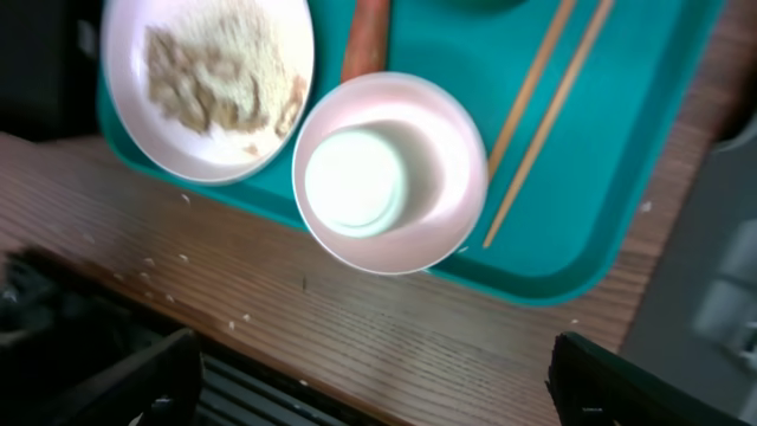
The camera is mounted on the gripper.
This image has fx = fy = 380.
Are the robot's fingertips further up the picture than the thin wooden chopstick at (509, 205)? no
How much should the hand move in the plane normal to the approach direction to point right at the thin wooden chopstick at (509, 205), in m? right 0.089 m, down 0.032 m
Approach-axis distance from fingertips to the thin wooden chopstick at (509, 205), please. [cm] 16.5 cm
